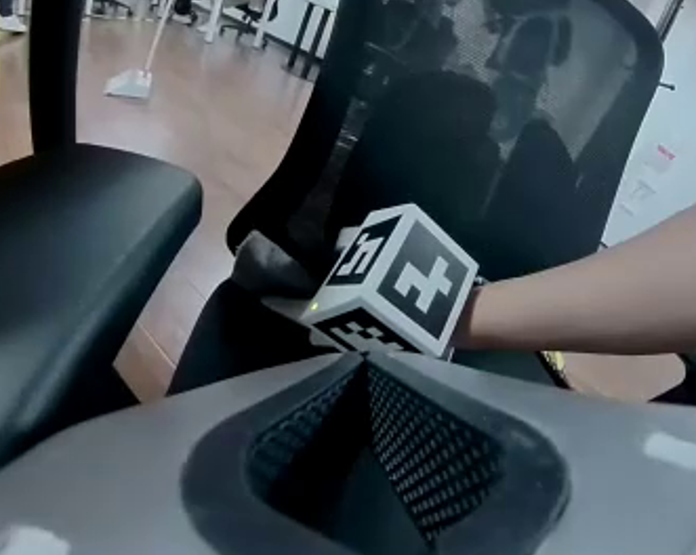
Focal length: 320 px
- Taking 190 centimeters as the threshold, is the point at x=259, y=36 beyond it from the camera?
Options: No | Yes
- Yes
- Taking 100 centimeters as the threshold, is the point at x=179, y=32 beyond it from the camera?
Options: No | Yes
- Yes
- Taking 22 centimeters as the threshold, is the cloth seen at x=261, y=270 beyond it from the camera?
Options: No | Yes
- Yes
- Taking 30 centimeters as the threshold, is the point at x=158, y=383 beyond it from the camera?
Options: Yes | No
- Yes
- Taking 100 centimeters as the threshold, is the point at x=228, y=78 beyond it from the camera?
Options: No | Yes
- Yes
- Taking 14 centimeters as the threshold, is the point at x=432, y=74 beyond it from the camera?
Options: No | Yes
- Yes
